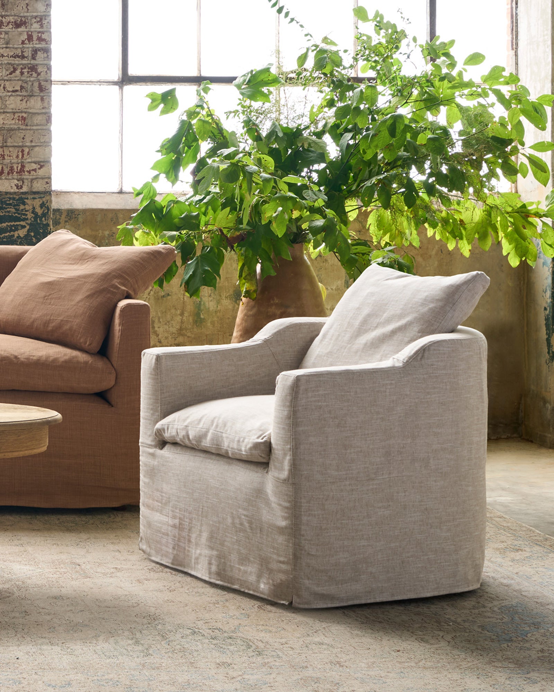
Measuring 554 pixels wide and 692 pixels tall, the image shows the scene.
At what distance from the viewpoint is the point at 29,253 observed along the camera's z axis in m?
5.93

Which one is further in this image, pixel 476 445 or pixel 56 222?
pixel 56 222

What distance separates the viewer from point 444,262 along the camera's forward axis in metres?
8.12

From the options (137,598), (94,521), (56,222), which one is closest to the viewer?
(137,598)

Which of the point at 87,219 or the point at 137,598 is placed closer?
the point at 137,598

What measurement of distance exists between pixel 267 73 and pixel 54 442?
1.63 metres

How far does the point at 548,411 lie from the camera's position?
7.75 metres

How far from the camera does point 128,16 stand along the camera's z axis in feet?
26.5

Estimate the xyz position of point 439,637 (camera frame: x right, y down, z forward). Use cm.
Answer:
(35, 62, 318)

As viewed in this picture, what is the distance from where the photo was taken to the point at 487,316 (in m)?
8.17

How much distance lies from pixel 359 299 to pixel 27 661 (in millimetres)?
1718

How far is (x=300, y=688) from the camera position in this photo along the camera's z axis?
2718 mm

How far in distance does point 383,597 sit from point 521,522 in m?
1.63

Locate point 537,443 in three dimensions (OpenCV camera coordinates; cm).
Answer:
(139, 52, 793)

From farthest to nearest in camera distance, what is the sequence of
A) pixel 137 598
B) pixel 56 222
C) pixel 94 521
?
1. pixel 56 222
2. pixel 94 521
3. pixel 137 598

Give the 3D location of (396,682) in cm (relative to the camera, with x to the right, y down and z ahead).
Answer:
(22, 63, 277)

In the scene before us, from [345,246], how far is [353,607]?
81.7 inches

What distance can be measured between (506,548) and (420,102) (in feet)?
6.75

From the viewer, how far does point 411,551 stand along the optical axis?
3548mm

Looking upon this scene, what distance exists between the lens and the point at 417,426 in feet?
11.7

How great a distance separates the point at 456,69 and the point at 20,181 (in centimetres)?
269

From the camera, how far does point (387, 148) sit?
220 inches

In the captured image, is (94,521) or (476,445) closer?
(476,445)
